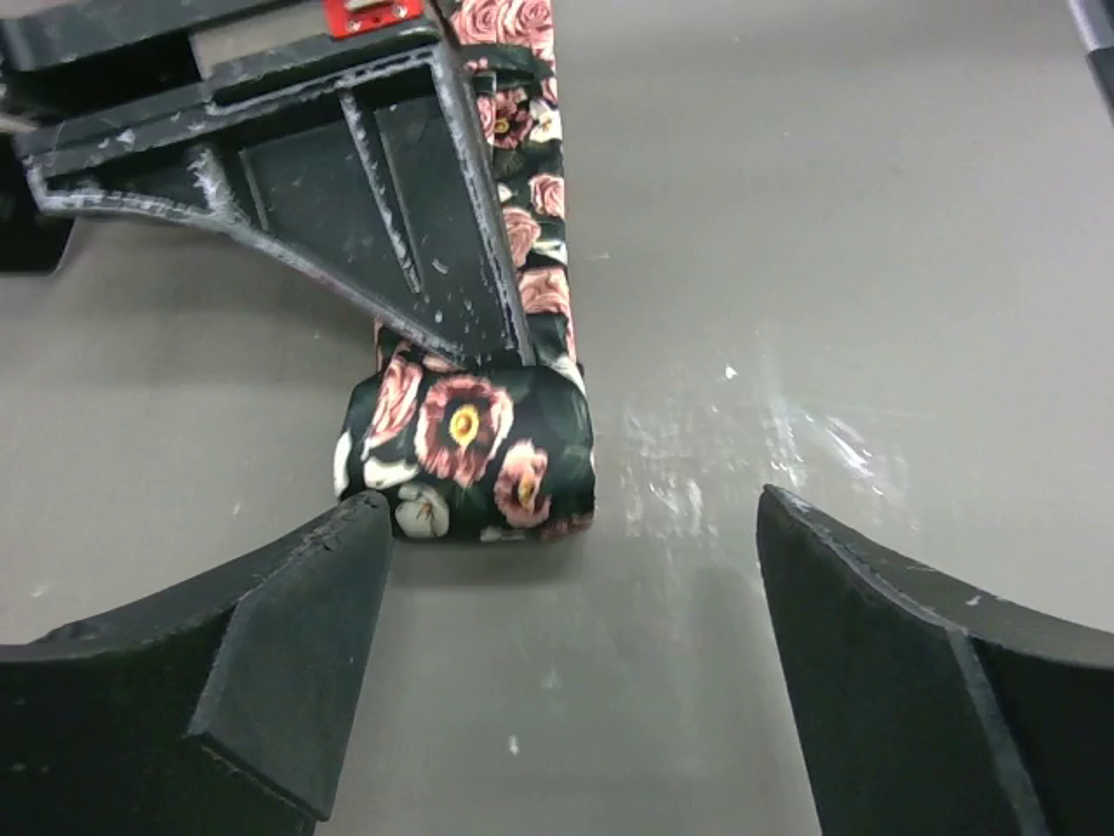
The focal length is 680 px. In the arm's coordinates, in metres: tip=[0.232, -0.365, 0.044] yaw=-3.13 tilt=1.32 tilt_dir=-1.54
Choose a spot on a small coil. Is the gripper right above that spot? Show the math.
Small coil: pixel (465, 453)
Where the gripper would land: (570, 506)
Offset right in the image ~ -0.021 m
Offset up in the image ~ 0.007 m
Image right, in the arm's axes = (cos(yaw), sin(yaw)) = (cos(-3.13), sin(-3.13)) = (-1.000, -0.012)
Image up, in the arm's axes = (-sin(yaw), cos(yaw)) = (0.012, -1.000)
Move = offset right * image right + offset up * image up = -0.021 * (-1.000, -0.012) + 0.007 * (0.012, -1.000) = (0.021, -0.007) m
Target = tip + move = (0.232, -0.365) + (0.021, -0.007) = (0.253, -0.372) m
Distance to move = sqrt(0.021**2 + (-0.007)**2) = 0.022 m
Lined up (within 0.02 m)? 0.022 >= 0.02, so no
